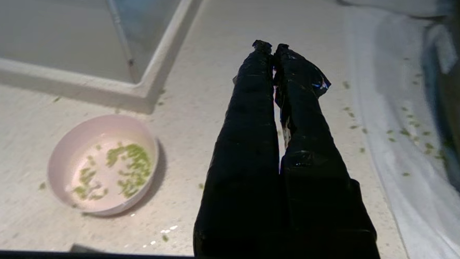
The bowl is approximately 12 cm in width.
